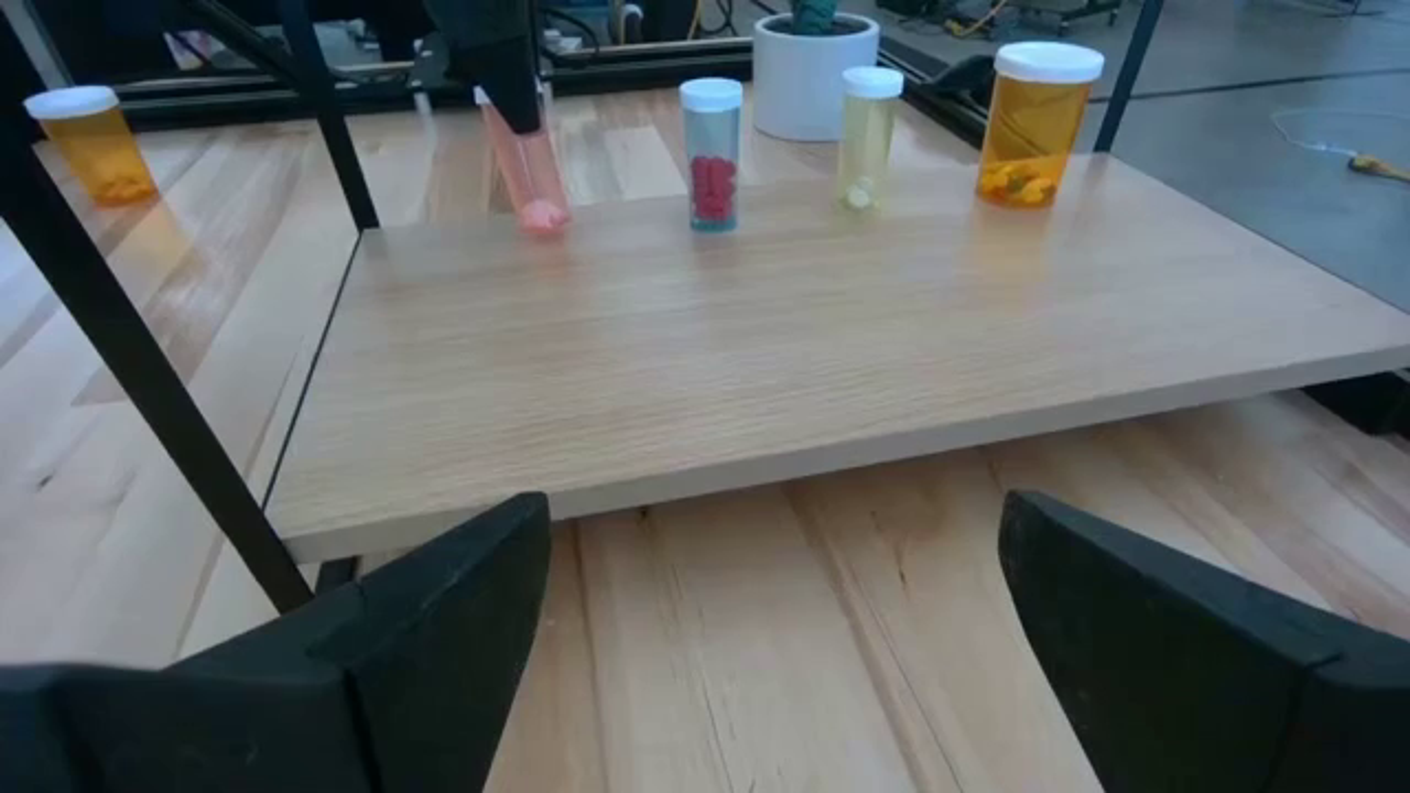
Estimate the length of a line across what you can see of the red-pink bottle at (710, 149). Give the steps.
Real size ≈ 7.0 cm
Opposite edges: (710, 78), (710, 232)
Apparent size = 232 − 78 = 154 px
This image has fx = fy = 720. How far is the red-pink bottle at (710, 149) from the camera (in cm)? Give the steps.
Distance from the camera = focal length × real size ÷ apparent size = 720 × 7.0 ÷ 154 = 32.7 cm
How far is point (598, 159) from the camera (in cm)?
55.8
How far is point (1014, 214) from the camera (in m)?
0.37
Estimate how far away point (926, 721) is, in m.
0.21
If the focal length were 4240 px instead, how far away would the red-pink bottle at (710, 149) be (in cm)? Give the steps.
Distance from the camera = focal length × real size ÷ apparent size = 4240 × 7.0 ÷ 154 = 192.7 cm
